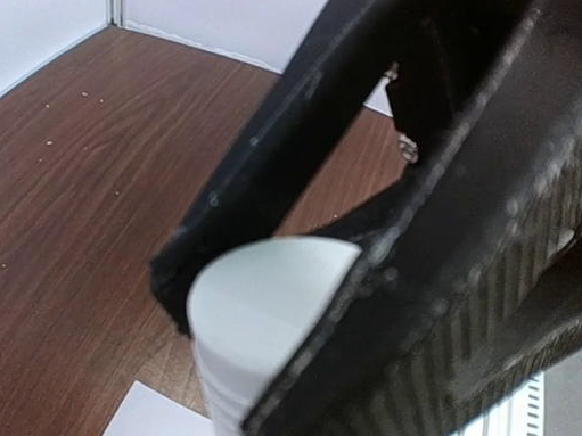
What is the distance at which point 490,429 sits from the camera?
310mm

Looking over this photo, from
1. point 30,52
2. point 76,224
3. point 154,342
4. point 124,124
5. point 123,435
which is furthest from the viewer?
point 30,52

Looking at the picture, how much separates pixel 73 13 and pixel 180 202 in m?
0.479

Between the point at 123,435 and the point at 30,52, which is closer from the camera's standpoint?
the point at 123,435

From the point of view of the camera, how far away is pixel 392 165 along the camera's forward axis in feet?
1.738

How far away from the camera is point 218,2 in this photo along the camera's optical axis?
60.9cm

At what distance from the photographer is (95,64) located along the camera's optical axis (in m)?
0.543

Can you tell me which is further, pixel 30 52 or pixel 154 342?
pixel 30 52

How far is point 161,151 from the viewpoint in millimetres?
448

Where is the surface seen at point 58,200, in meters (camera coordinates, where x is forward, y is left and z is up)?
(0.371, 0.256, 0.019)

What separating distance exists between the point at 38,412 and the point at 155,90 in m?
0.450

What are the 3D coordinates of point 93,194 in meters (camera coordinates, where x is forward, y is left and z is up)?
(0.388, 0.218, 0.027)

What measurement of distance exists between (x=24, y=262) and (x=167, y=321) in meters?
0.162

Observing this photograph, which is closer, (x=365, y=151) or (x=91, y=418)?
(x=91, y=418)

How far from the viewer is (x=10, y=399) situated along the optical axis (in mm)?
238

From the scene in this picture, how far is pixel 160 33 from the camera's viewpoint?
0.668 m

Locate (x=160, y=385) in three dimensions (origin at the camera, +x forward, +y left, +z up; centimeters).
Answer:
(28.5, 10.9, -13.8)

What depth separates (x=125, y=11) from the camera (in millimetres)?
669

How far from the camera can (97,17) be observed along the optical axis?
63.1 centimetres

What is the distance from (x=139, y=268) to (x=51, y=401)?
0.495ft

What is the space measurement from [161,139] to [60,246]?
19.0cm

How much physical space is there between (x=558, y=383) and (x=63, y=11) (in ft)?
3.069

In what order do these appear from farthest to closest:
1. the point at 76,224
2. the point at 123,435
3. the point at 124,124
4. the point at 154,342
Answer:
the point at 124,124 > the point at 76,224 > the point at 154,342 > the point at 123,435
